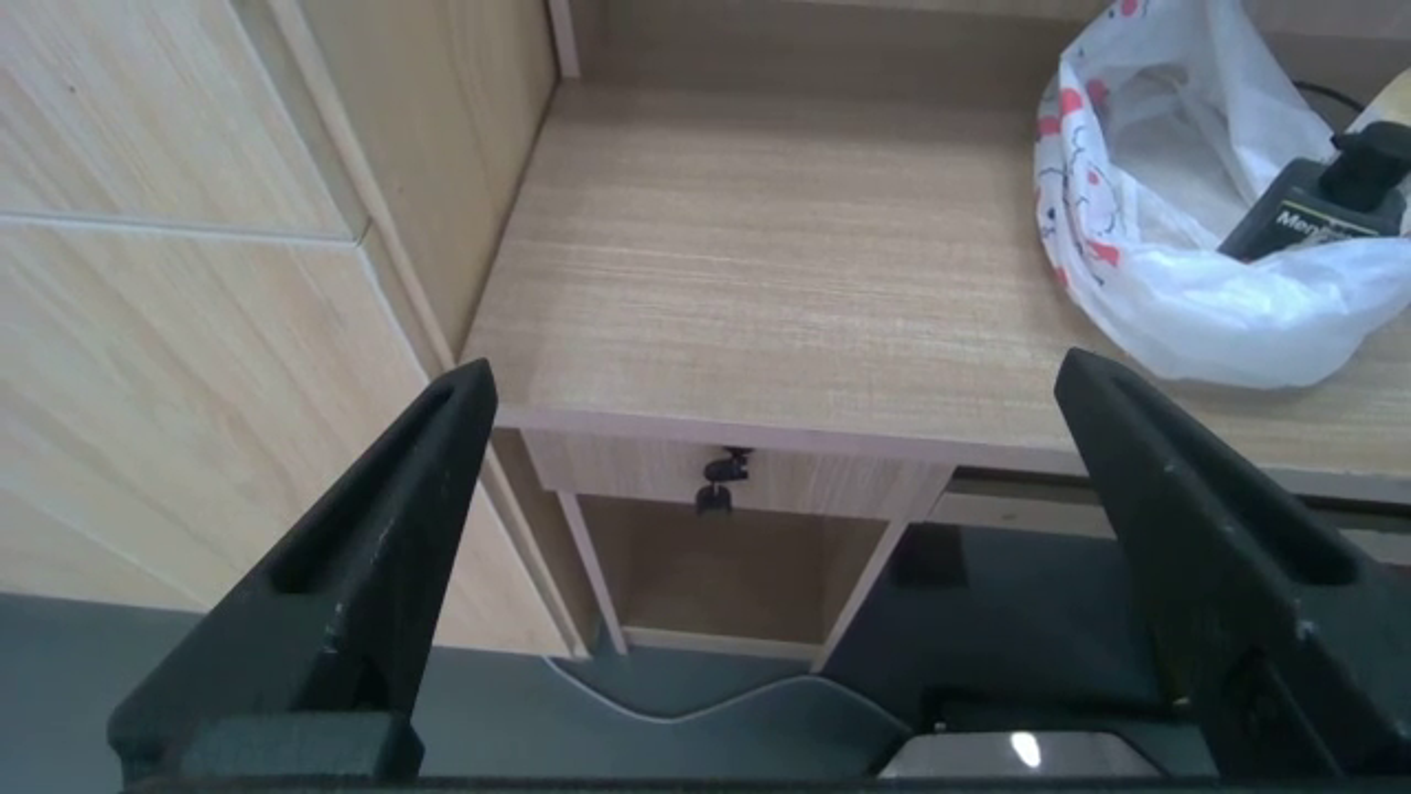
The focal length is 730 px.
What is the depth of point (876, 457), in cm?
42.8
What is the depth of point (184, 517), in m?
0.657
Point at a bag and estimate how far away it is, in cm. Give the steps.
Position in the image: (1191, 199)
Edge pixels: (1073, 42), (1326, 376)
Size in pixels = sqrt((1326 - 1073)^2 + (376 - 42)^2) = 419 px
Physical size: about 27.6 cm
Depth = focal length * physical size / size in pixels = 730 * 27.6 / 419 = 48.1 cm
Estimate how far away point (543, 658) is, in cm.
101.3
